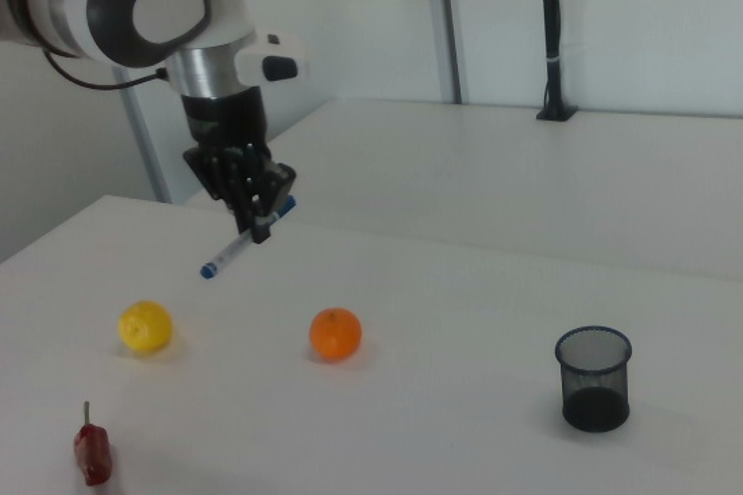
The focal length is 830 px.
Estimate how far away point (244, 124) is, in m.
0.791
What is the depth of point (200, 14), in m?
0.686
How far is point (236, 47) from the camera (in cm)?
74.3
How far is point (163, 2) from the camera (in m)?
0.652
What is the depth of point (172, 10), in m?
0.660
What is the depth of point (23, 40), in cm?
69.7
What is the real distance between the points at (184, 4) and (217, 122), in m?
0.135
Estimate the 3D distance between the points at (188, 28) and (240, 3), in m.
0.080
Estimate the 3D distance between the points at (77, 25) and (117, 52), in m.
0.033
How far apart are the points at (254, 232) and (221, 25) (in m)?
0.232
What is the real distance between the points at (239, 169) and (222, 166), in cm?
2.7
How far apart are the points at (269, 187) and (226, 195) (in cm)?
7.1
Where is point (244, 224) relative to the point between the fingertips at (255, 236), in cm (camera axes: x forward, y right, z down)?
-1.0, -1.0, -1.3
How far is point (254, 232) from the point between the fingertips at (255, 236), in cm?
2.2
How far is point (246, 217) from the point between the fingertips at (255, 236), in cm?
2.4
